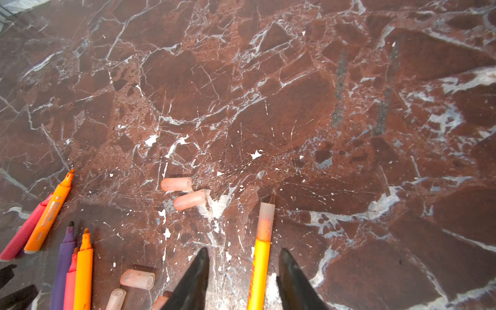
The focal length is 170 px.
Operator: How far off is the pen cap at (x=138, y=279) from the hand's fingertips?
Robot: Estimated at 17.6 centimeters.
Operator: Are the gripper fingertips closer than 20 centimeters to the purple pen at (x=68, y=244)? Answer yes or no.
Robot: no
Operator: For alignment with the orange pen at (x=38, y=236), would you move the gripper left or right?
Robot: Easy: left.
Operator: Robot self-check: advance 7.2 centimeters in gripper direction; still short of the orange pen at (x=38, y=236)? Answer yes or no.
Robot: yes
